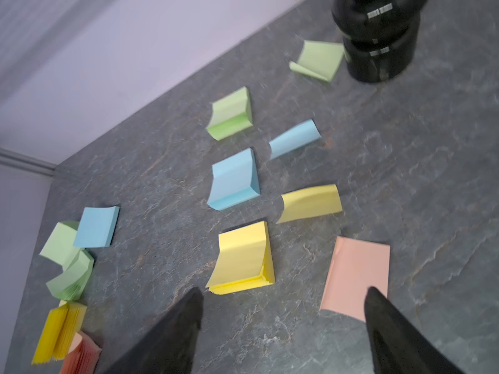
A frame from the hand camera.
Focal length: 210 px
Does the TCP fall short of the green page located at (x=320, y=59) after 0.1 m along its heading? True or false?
true
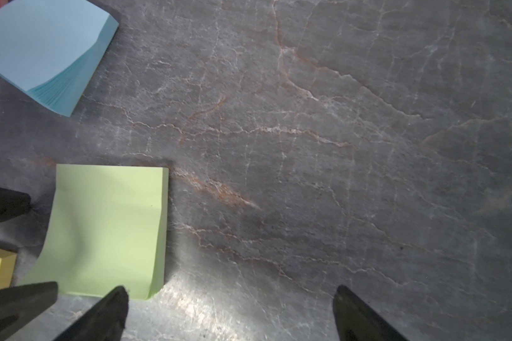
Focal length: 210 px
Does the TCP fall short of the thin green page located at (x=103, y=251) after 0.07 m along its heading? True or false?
false
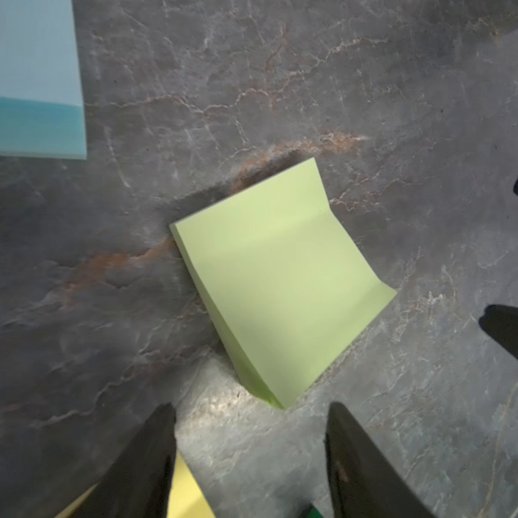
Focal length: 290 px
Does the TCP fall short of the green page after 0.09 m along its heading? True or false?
false
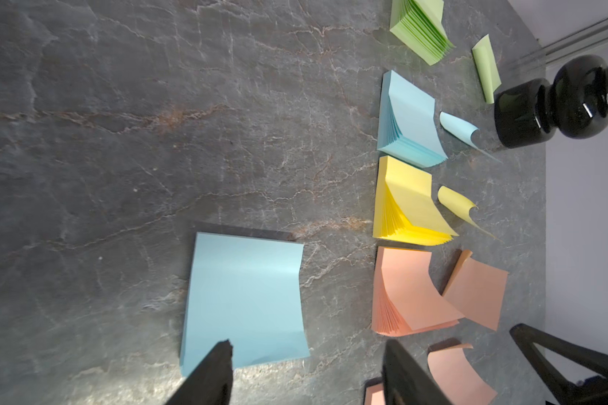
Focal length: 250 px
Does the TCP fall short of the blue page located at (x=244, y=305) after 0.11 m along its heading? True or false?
false
